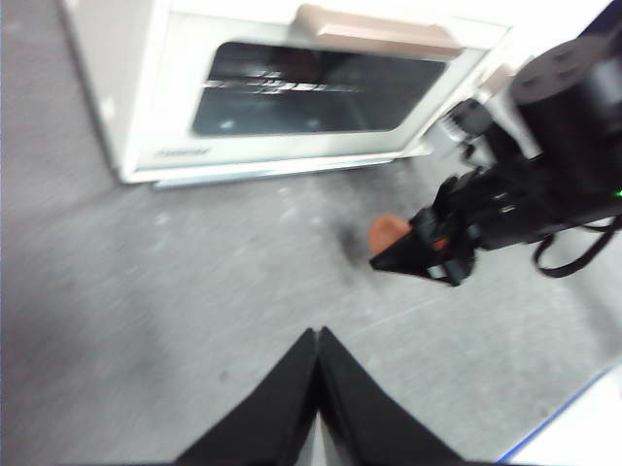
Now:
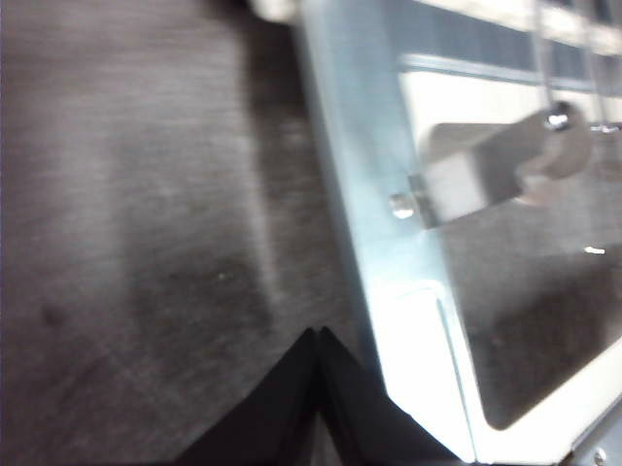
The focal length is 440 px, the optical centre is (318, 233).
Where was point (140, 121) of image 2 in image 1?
[94, 224]
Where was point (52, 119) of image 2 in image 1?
[63, 228]
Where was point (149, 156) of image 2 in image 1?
[98, 234]
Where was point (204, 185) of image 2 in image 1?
[122, 241]
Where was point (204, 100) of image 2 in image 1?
[120, 213]
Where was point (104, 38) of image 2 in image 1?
[80, 200]
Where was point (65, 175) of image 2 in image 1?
[69, 244]
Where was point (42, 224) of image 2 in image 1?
[62, 259]
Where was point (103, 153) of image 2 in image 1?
[81, 236]
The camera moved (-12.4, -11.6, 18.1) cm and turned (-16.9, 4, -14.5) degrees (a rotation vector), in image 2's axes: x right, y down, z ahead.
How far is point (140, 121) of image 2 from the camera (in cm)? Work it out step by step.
Same point in image 1: (94, 224)
Lens distortion: small
Corrected for the turn = (94, 224) rotated by (16.9, -4, 14.5) degrees = (64, 19)
Parallax in y = 19 - 121 = -102 px
Pixels from centre = 19 - 233 = -214 px
Depth = (focal length · move down - pixels from centre · move ahead) / parallax = (440 · (-11.6) - (-214) · 18.1) / (-102) = (-5104 - (-3873.4)) / (-102) = -1230.6 / (-102) = 12.1 cm
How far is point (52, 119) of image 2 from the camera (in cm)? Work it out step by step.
Same point in image 1: (63, 228)
Lens distortion: small
Corrected for the turn = (63, 228) rotated by (16.9, -4, 14.5) degrees = (27, 14)
Parallax in y = 14 - 119 = -105 px
Pixels from centre = 14 - 233 = -219 px
Depth = (focal length · move down - pixels from centre · move ahead) / parallax = (440 · (-11.6) - (-219) · 18.1) / (-105) = (-5104 - (-3963.9)) / (-105) = -1140.1 / (-105) = 10.9 cm
